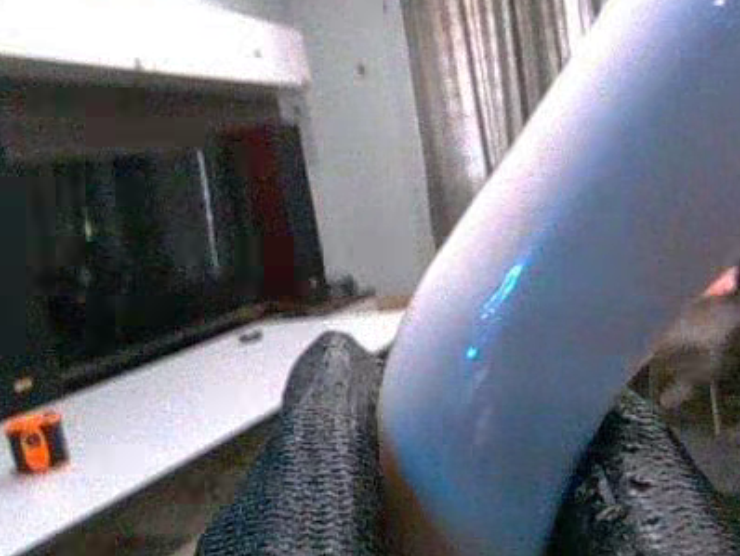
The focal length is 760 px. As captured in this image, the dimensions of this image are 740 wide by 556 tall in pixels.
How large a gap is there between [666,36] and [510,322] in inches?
1.14

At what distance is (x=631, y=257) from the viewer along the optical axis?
0.067 meters

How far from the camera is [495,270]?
7.0 cm

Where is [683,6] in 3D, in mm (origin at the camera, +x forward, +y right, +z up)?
(67, 28, 24)

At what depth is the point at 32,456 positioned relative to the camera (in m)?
1.087

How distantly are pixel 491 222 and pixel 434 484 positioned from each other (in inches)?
1.01

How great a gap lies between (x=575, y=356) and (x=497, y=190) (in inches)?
0.71

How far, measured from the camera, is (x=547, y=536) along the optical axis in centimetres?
7.0

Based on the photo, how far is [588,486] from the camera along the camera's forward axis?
0.222ft

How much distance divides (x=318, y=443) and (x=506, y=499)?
0.018 metres

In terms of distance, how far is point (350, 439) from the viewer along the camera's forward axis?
0.071 metres

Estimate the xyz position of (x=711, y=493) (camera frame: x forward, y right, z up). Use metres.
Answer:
(0.065, 0.030, -0.019)

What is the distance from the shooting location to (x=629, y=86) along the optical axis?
6.8 centimetres

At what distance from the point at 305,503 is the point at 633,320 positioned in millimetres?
33

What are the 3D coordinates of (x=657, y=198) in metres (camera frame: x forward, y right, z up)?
(0.067, 0.026, 0.007)

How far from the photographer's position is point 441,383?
0.071 meters

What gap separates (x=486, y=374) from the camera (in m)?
0.069
